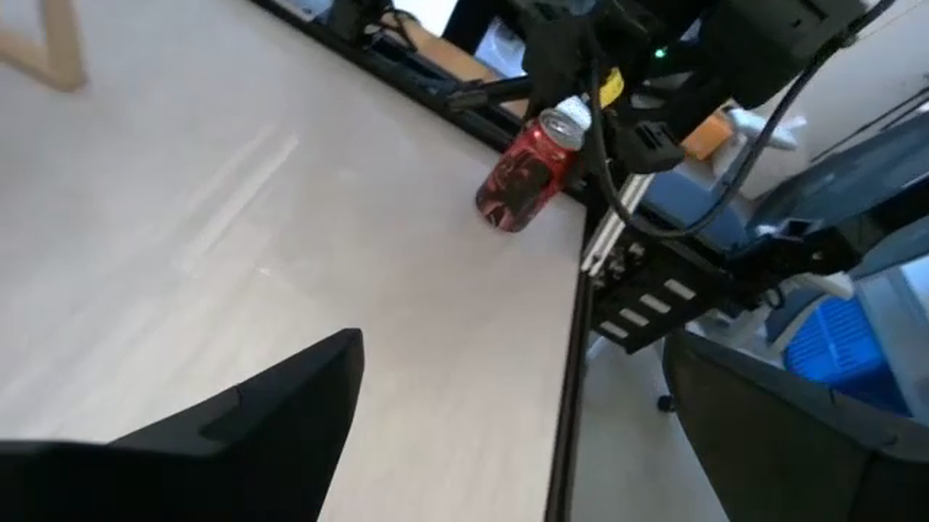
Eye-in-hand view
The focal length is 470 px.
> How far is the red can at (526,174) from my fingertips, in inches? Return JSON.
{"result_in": 14.1}
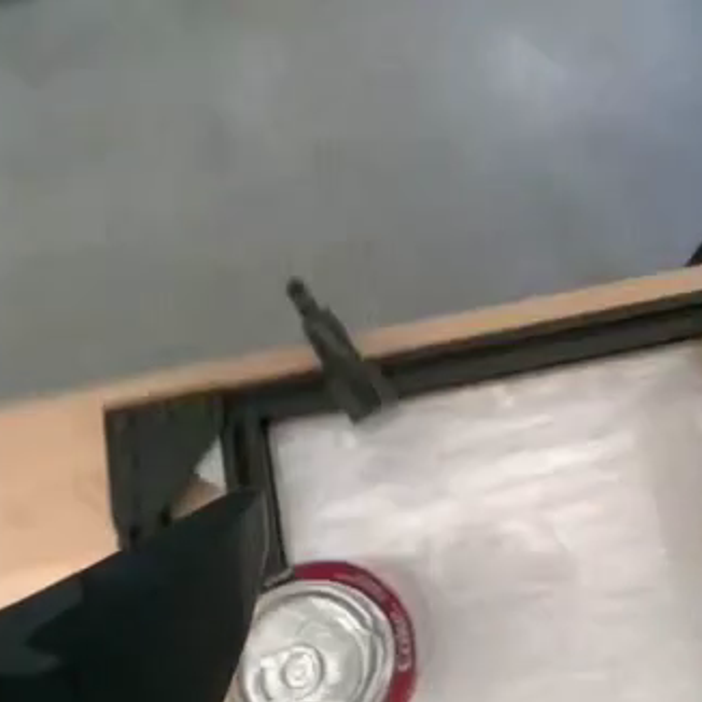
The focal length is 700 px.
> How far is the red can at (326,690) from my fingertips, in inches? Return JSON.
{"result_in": 6.4}
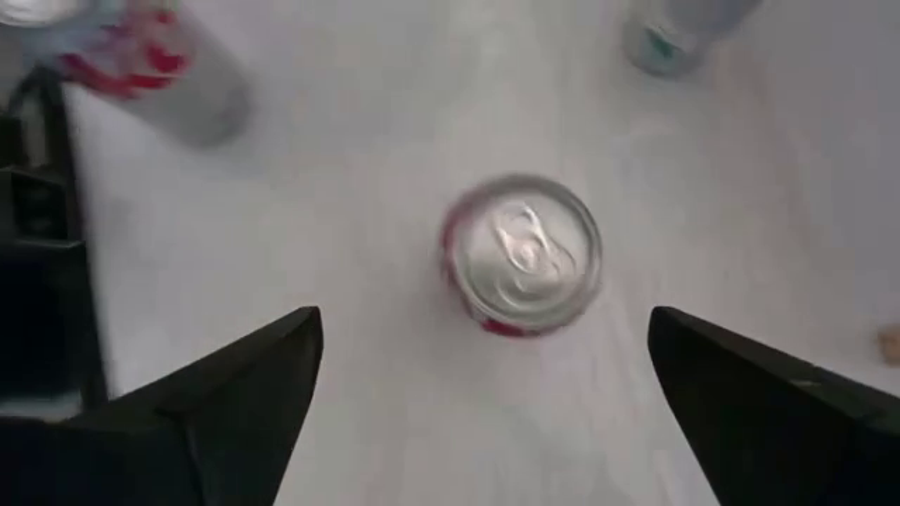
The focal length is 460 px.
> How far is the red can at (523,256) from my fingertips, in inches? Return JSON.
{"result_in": 2.3}
